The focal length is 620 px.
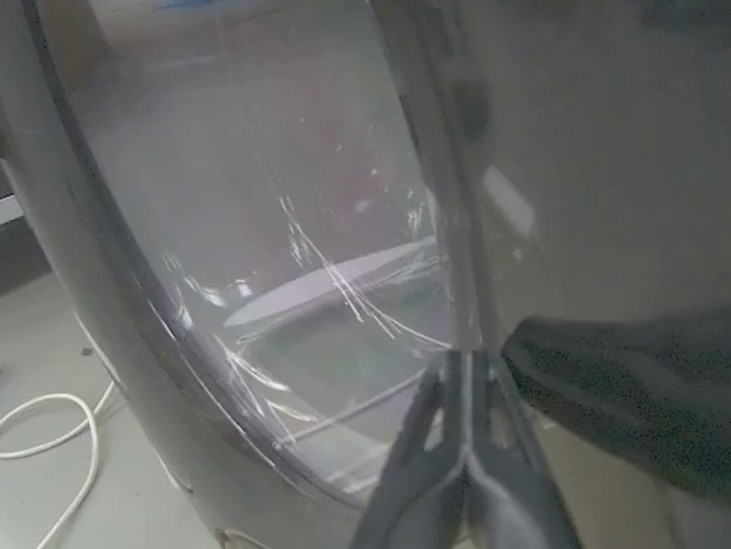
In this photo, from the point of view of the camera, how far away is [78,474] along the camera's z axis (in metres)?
0.785

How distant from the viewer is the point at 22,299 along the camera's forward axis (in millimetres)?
1168

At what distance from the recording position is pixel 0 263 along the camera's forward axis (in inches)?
47.64

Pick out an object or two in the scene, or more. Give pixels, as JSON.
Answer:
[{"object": "glass", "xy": [218, 200]}]

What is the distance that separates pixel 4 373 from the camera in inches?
38.92

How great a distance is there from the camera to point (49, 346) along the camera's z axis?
103.3cm

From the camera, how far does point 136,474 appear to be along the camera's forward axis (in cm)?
77.1
